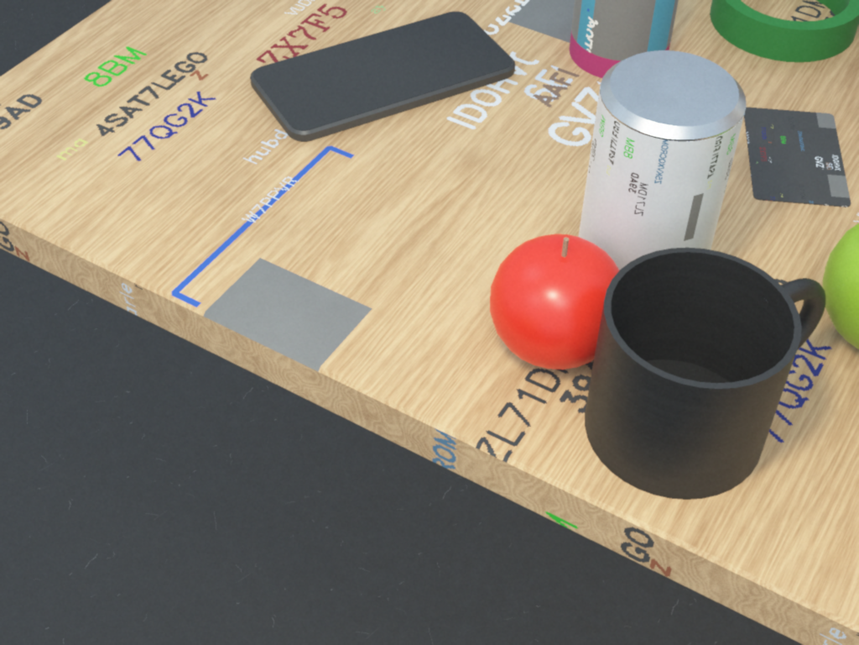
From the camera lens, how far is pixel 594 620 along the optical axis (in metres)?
1.351

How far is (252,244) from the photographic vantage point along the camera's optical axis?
2.174ft

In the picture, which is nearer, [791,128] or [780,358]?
[780,358]

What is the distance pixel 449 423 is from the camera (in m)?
0.581

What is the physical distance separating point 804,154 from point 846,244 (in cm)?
14.6

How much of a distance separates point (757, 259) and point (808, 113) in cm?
13.9

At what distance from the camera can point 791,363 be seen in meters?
0.516

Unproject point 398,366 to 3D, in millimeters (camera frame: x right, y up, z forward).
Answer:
(-15, -21, 605)

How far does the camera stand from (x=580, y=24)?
76.2cm

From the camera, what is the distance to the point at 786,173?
0.711m

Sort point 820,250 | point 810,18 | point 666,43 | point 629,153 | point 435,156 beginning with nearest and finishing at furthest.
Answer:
point 629,153
point 820,250
point 435,156
point 666,43
point 810,18

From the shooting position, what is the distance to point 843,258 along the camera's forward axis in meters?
0.589

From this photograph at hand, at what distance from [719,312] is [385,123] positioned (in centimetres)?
25.5

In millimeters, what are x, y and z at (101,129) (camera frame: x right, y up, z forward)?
(-192, 113, 728)

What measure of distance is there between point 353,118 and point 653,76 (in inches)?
8.60

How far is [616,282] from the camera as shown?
0.539 meters

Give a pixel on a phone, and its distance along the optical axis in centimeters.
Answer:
(380, 75), 75.7 centimeters

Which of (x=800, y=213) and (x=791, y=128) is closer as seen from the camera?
(x=800, y=213)

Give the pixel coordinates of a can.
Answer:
(660, 154)
